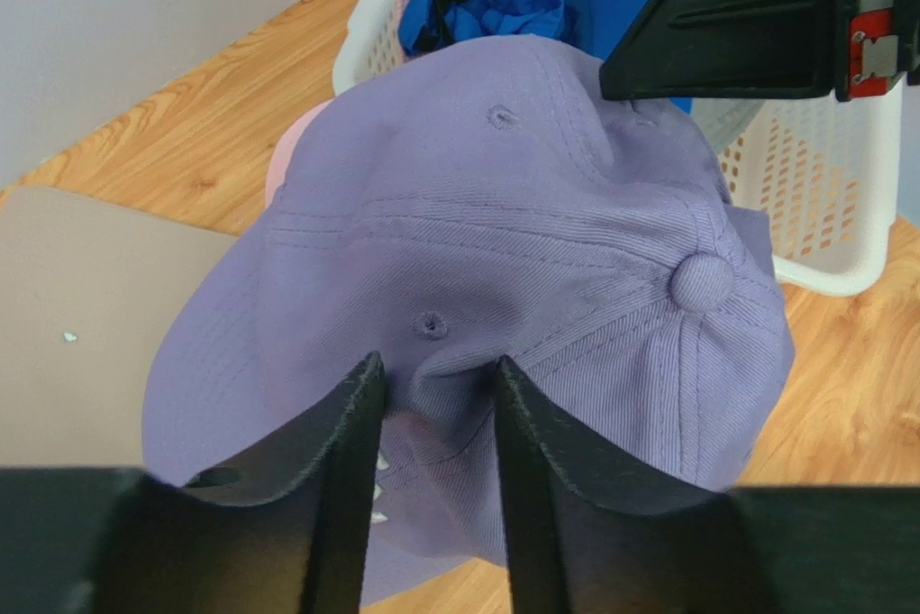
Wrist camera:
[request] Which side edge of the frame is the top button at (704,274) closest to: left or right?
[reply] right
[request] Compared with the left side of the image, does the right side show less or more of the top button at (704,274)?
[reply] more
